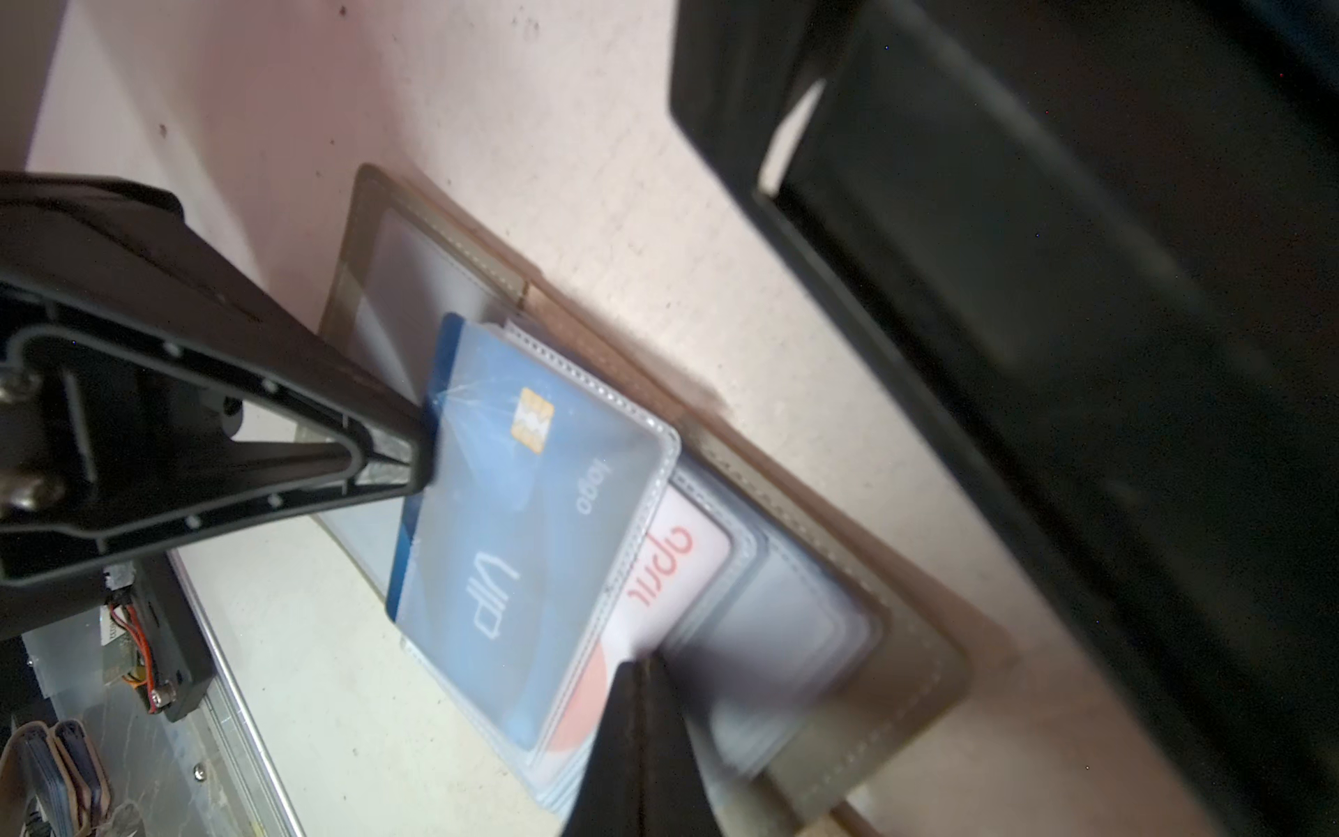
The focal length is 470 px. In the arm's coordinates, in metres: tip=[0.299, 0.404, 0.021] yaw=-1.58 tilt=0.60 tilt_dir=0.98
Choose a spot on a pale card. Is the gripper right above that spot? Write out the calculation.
Pale card: at (681, 574)
Where the gripper would land: (660, 662)
Gap right in the image ≈ 0.008 m
Gap up in the image ≈ 0.024 m
Image right, in the arm's axes = (cos(yaw), sin(yaw)) = (cos(-1.58), sin(-1.58)) = (-0.009, -1.000)
Image up, in the arm's axes = (-sin(yaw), cos(yaw)) = (1.000, -0.009)
Move = gap right × image right + gap up × image up = 0.008 × (-0.009, -1.000) + 0.024 × (1.000, -0.009) = (0.024, -0.008) m
New position = tip + move = (0.299, 0.404) + (0.024, -0.008) = (0.323, 0.396) m
Length of the move = √(0.024² + (-0.008)²) = 0.025 m
Lined up (within 0.02 m)? 0.025 ≥ 0.02, so no
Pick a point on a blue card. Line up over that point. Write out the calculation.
Blue card: at (520, 552)
Where the gripper would land: (660, 662)
Gap right in the image ≈ -0.029 m
Gap up in the image ≈ 0.022 m
Image right, in the arm's axes = (cos(yaw), sin(yaw)) = (cos(-1.58), sin(-1.58)) = (-0.009, -1.000)
Image up, in the arm's axes = (-sin(yaw), cos(yaw)) = (1.000, -0.009)
Move = gap right × image right + gap up × image up = -0.029 × (-0.009, -1.000) + 0.022 × (1.000, -0.009) = (0.022, 0.029) m
New position = tip + move = (0.299, 0.404) + (0.022, 0.029) = (0.321, 0.433) m
Length of the move = √(0.022² + 0.029²) = 0.036 m
Lined up before moving (within 0.02 m)? 0.036 ≥ 0.02, so no
